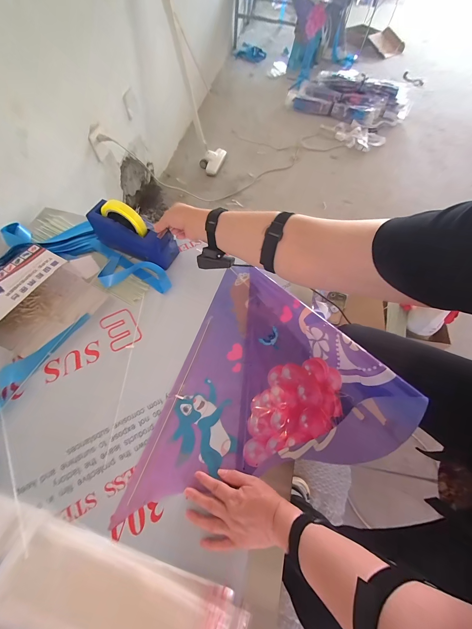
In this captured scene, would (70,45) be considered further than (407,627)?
Yes

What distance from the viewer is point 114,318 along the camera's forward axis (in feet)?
1.83

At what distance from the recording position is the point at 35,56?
0.75 m

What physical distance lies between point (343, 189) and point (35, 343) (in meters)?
1.64

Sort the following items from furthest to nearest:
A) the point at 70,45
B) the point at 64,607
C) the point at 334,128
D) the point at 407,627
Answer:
the point at 334,128 > the point at 70,45 > the point at 64,607 > the point at 407,627

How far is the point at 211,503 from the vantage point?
0.39m

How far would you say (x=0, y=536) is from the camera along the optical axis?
364mm

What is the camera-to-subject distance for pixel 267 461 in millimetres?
445

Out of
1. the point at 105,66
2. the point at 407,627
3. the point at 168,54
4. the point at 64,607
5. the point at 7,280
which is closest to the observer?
the point at 407,627

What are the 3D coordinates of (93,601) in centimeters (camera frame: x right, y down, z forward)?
(-19.8, 39.9, 33.5)

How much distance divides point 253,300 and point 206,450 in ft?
1.08

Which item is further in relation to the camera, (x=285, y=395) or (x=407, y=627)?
(x=285, y=395)

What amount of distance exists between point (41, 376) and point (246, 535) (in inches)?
18.74

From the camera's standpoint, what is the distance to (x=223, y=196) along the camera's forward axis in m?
1.45

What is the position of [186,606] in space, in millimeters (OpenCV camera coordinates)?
(-69, 412, 341)

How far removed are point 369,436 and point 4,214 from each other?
1040 mm

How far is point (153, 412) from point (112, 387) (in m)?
0.10

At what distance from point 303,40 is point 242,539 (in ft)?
9.60

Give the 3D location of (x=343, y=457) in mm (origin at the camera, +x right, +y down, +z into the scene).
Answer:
(201, 270, 457)

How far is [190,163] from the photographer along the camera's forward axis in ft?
4.71

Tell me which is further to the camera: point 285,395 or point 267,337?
point 267,337

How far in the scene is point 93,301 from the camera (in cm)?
57.3

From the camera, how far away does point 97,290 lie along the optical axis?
1.916ft
